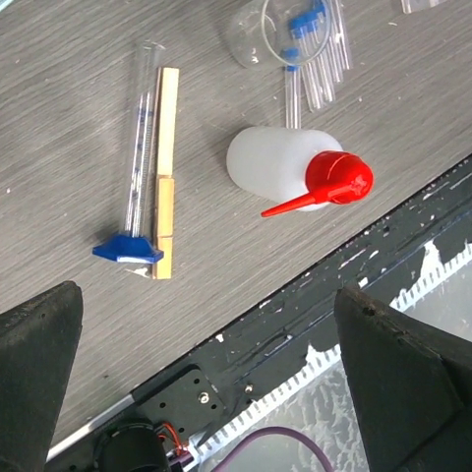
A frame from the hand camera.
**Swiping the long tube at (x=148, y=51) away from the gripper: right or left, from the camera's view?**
Left.

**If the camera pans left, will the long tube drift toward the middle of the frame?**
Yes.

